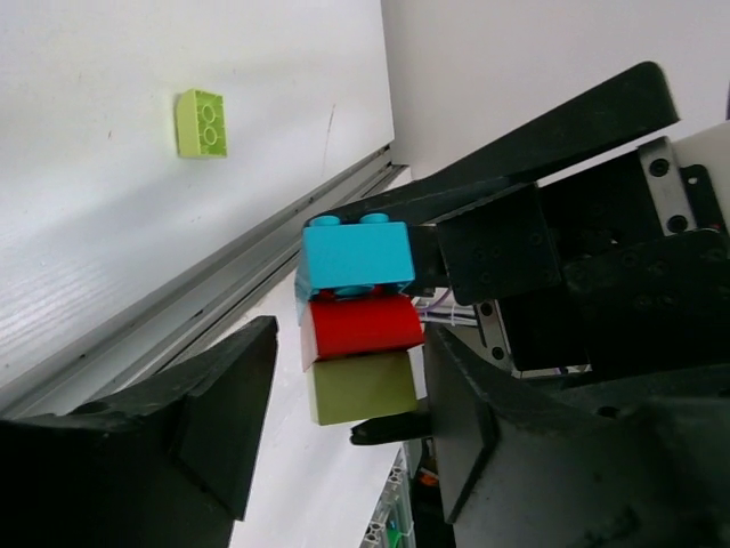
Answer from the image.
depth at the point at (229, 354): 4.3 in
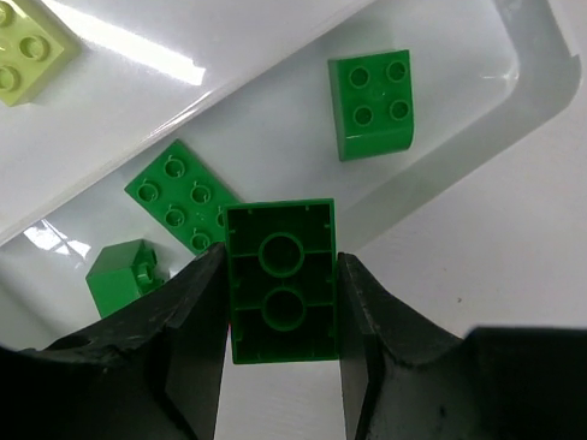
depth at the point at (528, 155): 9.4 in
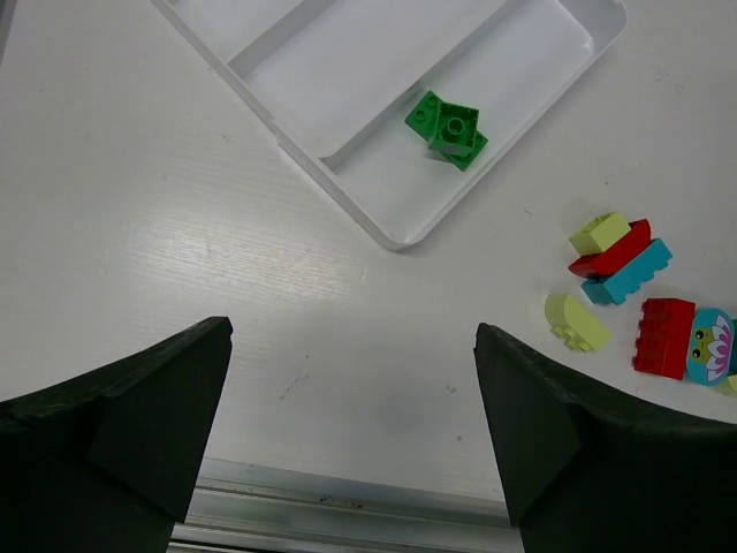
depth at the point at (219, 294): 13.7 in
